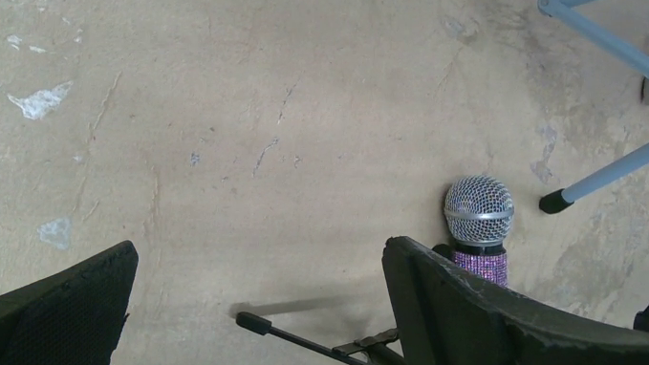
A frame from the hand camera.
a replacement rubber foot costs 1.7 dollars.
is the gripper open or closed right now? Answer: it's open
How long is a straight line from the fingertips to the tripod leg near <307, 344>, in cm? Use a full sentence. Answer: Distance from the claw tips to the tripod leg near <307, 344> is estimated at 16.4 centimeters.
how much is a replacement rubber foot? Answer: a replacement rubber foot costs 1.7 dollars.
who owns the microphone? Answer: can't tell from the photo
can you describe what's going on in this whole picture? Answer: it's a view down at a worn, beige concrete-looking floor with some pale patches and cracks. a microphone with a silver mesh head and a sparkly pinkish-purple band is on the right, near some blue-grey legs with black tips. dark gripper fingers stick in from the bottom, with a thin black leg-like rod between them.
